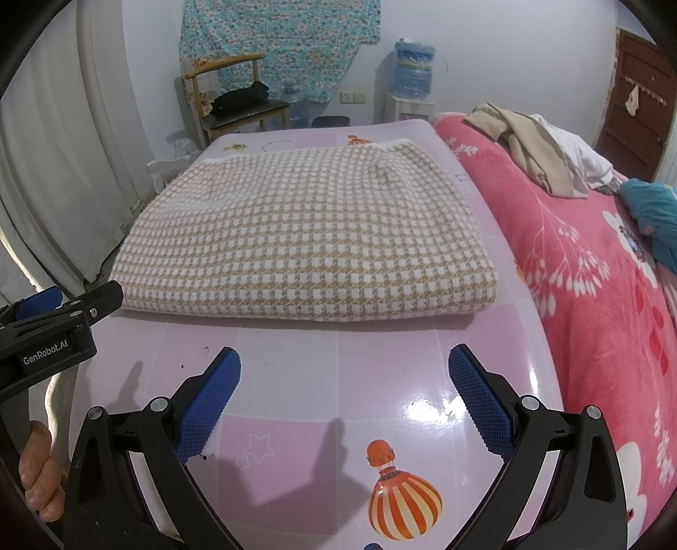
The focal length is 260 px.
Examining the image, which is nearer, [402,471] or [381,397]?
[402,471]

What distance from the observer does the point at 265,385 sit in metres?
0.208

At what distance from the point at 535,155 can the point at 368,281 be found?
1.546 feet

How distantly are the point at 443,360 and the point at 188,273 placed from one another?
269mm

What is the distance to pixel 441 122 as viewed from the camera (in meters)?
0.558

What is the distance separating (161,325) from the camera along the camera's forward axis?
238mm

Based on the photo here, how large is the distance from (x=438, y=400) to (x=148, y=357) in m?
0.293

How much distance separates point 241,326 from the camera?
24.3 cm

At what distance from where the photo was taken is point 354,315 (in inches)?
9.22

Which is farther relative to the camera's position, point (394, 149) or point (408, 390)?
point (394, 149)

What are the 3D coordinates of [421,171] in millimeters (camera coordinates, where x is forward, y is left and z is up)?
(338, -107, 152)

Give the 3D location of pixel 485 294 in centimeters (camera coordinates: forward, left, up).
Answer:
(22.1, -13.2, -1.5)

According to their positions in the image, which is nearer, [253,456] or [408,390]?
[253,456]

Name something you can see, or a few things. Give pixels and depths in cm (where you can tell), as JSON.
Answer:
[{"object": "tan-and-white houndstooth garment", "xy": [309, 237], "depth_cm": 24.6}, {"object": "beige garment", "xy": [524, 148], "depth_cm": 40.2}, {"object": "pink floral blanket", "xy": [592, 262]}, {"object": "pink table", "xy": [330, 364], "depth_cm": 22.3}]

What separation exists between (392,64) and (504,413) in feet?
5.941

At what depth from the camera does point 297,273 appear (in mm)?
230

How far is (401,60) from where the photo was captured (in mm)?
1103

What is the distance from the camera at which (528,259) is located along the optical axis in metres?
0.287
